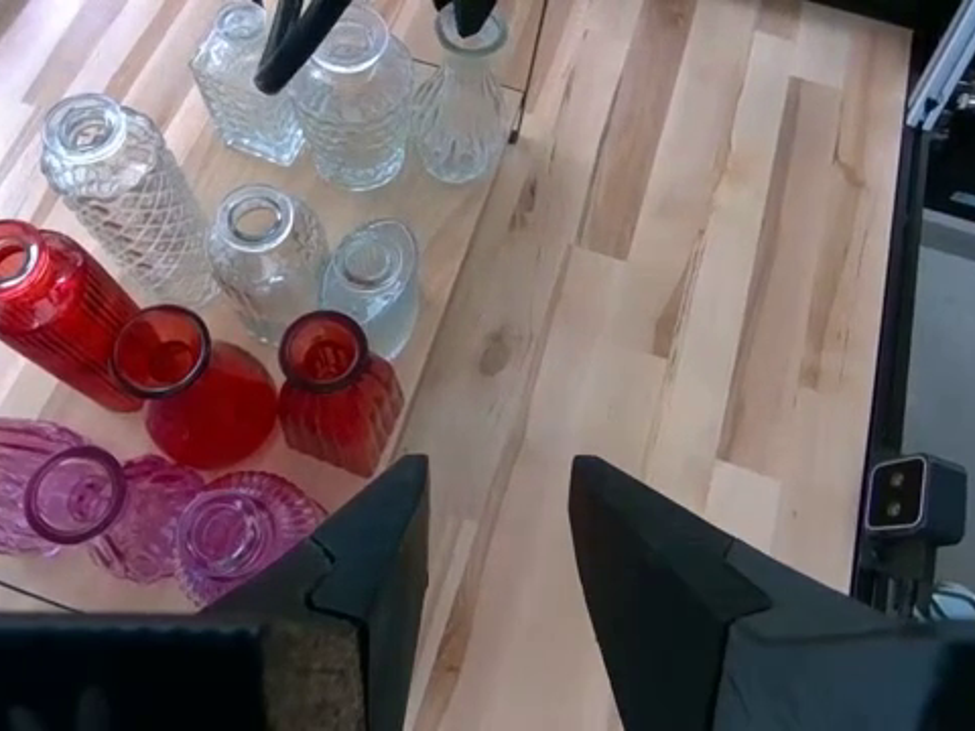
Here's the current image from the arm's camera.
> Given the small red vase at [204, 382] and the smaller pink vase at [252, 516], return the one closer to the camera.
The smaller pink vase.
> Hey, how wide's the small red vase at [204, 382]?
5.9 centimeters.
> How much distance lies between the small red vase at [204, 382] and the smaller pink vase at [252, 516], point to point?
7.9 centimeters.
